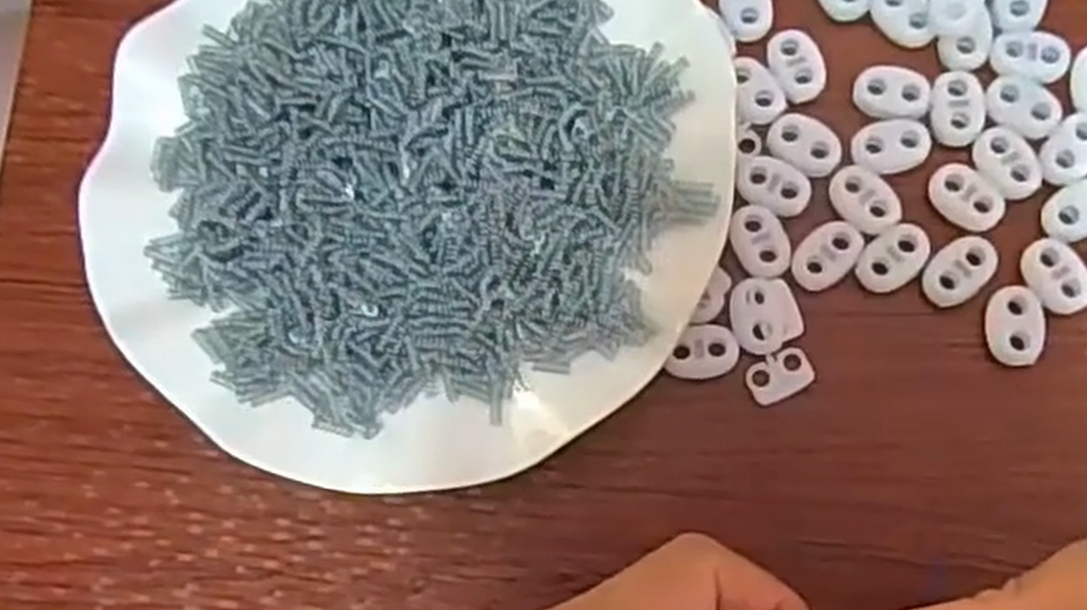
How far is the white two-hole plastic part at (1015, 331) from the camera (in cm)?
28.9
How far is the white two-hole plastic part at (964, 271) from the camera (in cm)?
29.2
